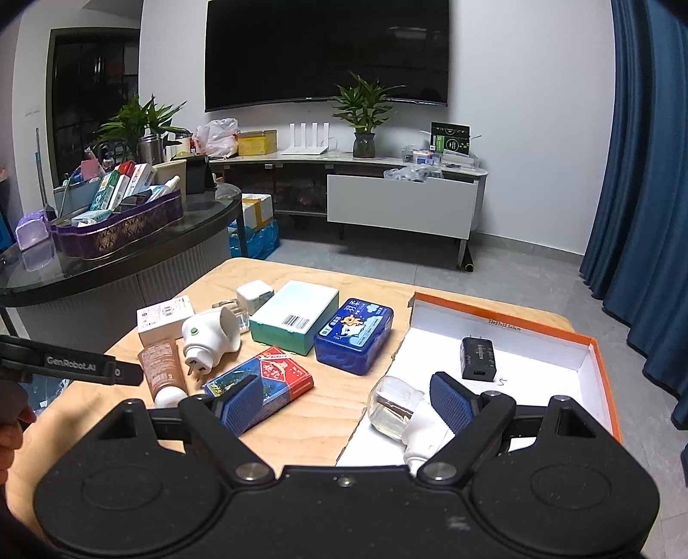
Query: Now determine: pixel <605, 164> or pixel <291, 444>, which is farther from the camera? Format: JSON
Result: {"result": "pixel <605, 164>"}
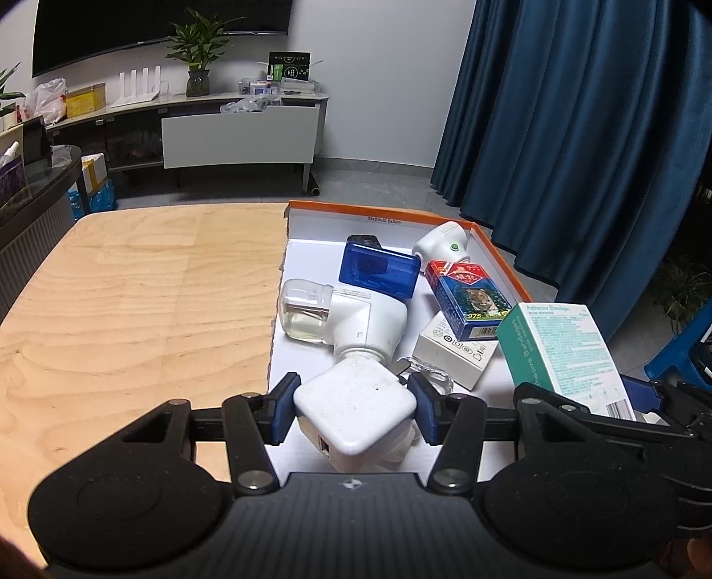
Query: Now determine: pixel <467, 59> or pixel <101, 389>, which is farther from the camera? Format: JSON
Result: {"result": "pixel <467, 59>"}
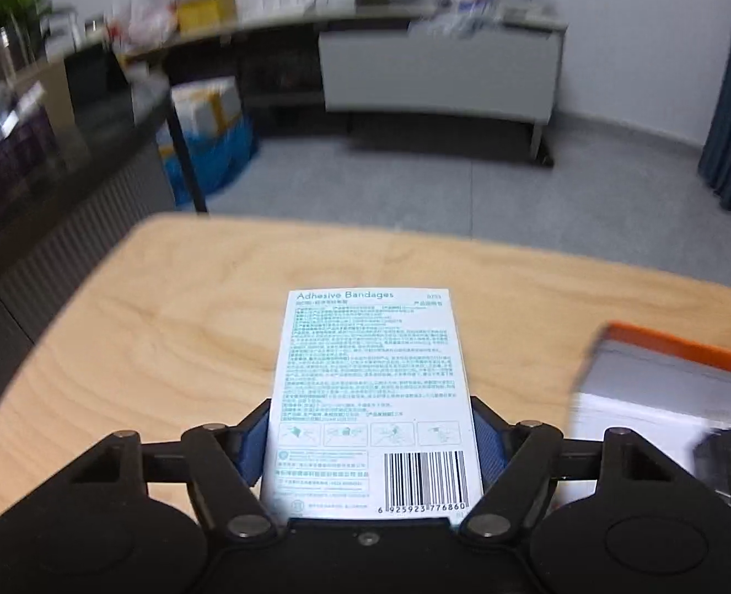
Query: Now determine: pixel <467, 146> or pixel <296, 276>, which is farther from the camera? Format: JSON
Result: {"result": "pixel <467, 146>"}
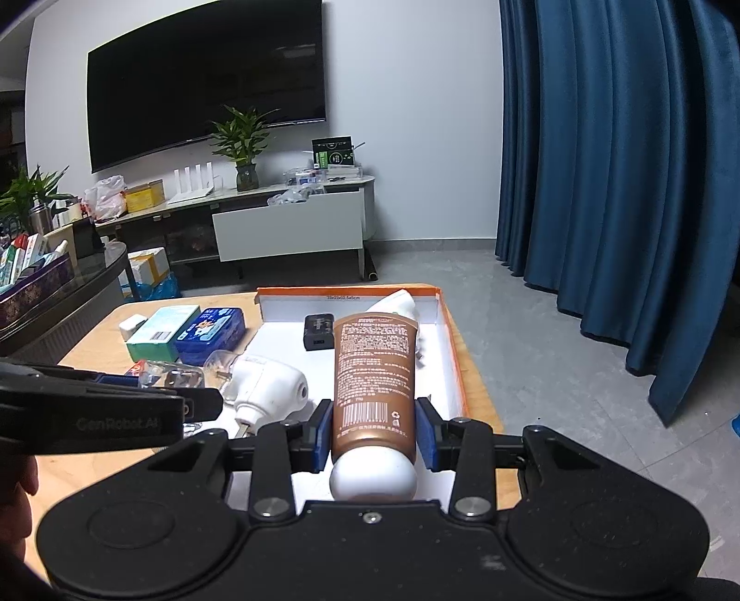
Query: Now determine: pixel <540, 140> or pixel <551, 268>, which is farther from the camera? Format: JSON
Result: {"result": "pixel <551, 268>"}
